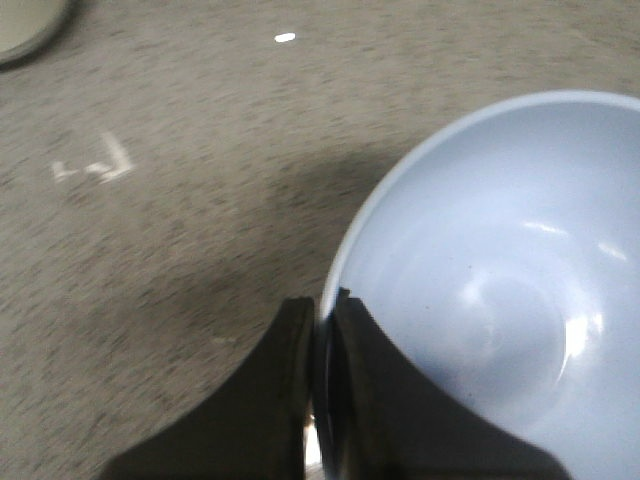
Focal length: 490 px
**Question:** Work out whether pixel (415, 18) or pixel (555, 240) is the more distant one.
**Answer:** pixel (415, 18)

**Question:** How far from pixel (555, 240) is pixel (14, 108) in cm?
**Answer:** roughly 26.3 cm

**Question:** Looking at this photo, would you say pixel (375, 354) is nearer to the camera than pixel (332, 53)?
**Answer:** yes

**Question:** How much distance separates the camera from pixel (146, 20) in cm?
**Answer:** roughly 27.6 cm

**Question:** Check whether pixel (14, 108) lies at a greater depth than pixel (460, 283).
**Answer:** yes

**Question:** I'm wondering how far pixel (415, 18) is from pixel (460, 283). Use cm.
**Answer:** roughly 19.3 cm

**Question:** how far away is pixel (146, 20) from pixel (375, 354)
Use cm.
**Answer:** roughly 25.4 cm

